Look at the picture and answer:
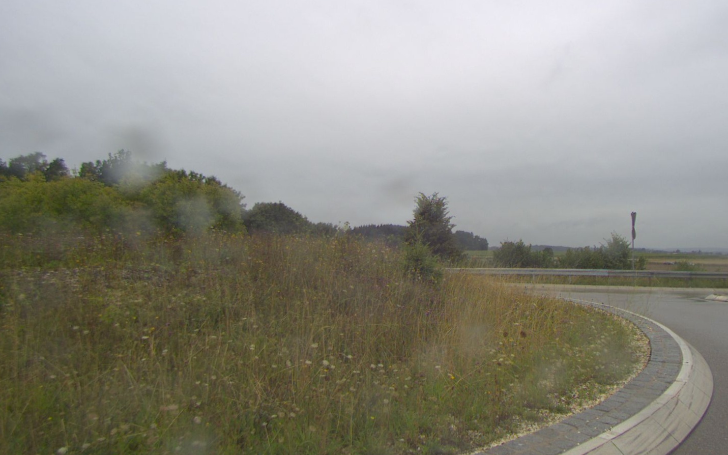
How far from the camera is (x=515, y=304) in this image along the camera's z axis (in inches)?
388

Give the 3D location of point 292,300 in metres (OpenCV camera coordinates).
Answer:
(-0.94, 0.93, 6.66)

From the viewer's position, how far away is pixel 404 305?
759cm

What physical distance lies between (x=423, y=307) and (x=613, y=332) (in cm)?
276

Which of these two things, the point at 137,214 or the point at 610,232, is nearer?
the point at 137,214

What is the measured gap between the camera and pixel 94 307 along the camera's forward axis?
17.2 feet

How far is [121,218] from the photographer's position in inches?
421

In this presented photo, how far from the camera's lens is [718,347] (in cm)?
720

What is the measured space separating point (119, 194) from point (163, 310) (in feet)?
25.2

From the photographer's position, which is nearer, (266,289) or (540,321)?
(266,289)

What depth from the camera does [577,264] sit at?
2616 centimetres

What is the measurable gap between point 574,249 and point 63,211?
1113 inches

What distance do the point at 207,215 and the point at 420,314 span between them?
7.29 metres

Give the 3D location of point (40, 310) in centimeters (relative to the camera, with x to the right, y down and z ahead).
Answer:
(-326, 81, 520)

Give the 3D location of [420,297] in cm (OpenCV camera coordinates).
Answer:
(91, 107, 798)

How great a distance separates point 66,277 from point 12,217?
492 centimetres

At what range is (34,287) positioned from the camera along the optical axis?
18.1ft

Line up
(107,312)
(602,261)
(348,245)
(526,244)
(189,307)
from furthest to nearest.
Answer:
1. (526,244)
2. (602,261)
3. (348,245)
4. (189,307)
5. (107,312)

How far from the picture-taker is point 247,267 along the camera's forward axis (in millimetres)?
7784

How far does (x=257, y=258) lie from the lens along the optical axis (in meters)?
7.80

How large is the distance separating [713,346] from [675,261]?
25.3m

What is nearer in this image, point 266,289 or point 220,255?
point 266,289

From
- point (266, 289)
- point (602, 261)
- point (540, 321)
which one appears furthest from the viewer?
point (602, 261)
